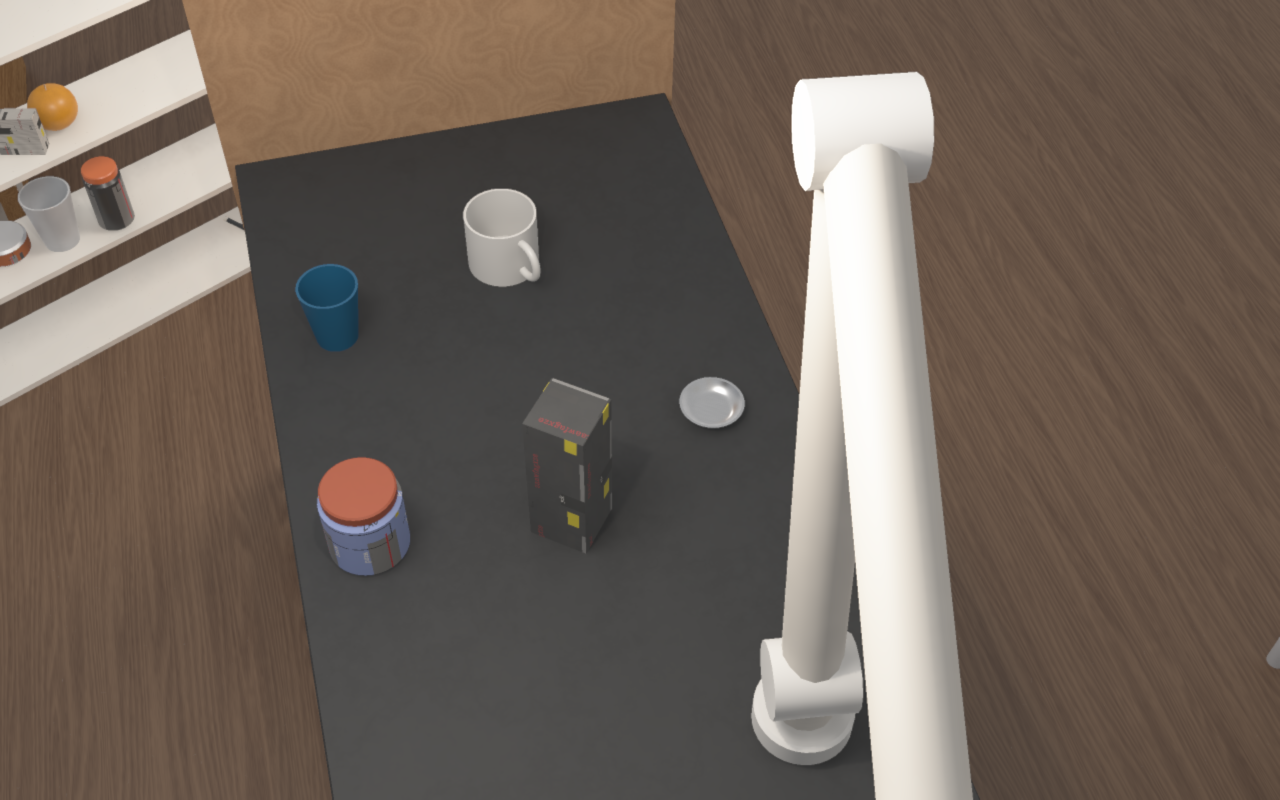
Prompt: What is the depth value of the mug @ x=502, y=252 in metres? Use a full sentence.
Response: The camera is separated from the mug @ x=502, y=252 by 1.84 m.

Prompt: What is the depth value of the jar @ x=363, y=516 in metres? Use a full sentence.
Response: The camera is separated from the jar @ x=363, y=516 by 1.53 m.

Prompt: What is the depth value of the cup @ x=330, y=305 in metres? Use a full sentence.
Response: The camera is separated from the cup @ x=330, y=305 by 1.82 m.

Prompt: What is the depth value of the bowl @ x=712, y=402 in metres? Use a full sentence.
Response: The camera is separated from the bowl @ x=712, y=402 by 1.77 m.

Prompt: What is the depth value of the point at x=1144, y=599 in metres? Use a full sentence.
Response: The camera is separated from the point at x=1144, y=599 by 2.39 m.

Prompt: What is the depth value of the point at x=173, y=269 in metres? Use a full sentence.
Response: The camera is separated from the point at x=173, y=269 by 2.81 m.

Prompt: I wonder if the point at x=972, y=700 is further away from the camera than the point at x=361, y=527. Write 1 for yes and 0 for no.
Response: 1

